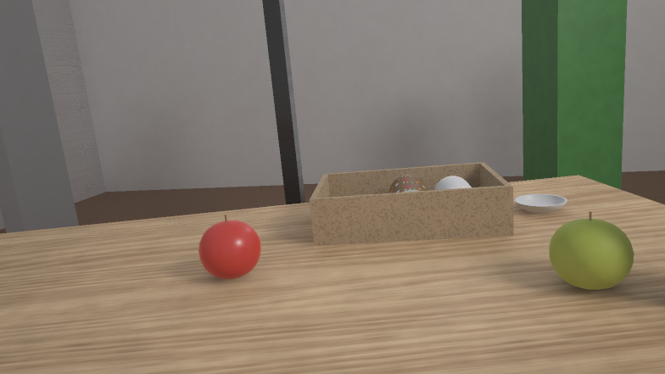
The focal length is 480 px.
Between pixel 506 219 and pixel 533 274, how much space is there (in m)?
0.14

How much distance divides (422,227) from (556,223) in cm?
21.3

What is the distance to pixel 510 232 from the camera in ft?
2.37

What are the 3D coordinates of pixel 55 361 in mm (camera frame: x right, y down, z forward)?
(-281, 177, 484)

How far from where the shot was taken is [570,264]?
51.6 centimetres

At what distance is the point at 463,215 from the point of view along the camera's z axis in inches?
28.44

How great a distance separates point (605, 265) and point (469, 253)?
0.634 feet

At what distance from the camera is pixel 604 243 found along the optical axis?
501 mm

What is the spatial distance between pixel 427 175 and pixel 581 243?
0.41 metres

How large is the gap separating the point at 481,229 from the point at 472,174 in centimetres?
19.7

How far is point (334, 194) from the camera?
3.055 ft

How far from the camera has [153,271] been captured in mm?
708

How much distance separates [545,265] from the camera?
607mm

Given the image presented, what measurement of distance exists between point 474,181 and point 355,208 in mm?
285

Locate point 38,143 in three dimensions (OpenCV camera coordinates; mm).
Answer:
(-1160, -171, 1874)

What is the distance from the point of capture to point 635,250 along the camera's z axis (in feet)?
2.06

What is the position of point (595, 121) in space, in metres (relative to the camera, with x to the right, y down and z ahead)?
(1.054, -0.262, 1.958)

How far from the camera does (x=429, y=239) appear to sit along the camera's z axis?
0.74 m
